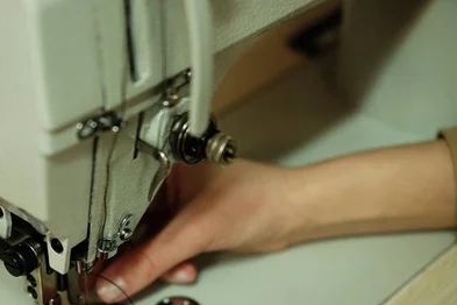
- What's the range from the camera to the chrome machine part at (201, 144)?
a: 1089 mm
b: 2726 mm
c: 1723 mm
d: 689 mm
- d
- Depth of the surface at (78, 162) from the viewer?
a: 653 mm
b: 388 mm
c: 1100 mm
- a
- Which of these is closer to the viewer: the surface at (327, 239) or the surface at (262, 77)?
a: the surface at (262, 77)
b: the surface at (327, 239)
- b
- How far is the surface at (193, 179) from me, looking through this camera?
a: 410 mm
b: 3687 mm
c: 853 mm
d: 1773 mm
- c
